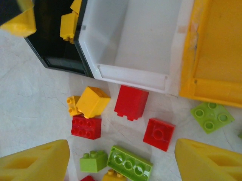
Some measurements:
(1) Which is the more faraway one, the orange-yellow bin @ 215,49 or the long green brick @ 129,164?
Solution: Looks like the long green brick.
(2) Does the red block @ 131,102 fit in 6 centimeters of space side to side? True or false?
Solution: True.
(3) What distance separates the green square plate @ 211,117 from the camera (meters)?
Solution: Around 0.163 meters.
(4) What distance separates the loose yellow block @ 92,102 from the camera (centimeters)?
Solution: Roughly 22.2 centimeters.
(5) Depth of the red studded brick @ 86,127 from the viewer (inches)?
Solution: The red studded brick @ 86,127 sits about 9.4 inches away.
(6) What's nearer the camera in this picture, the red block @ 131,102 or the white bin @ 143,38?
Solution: That's the red block.
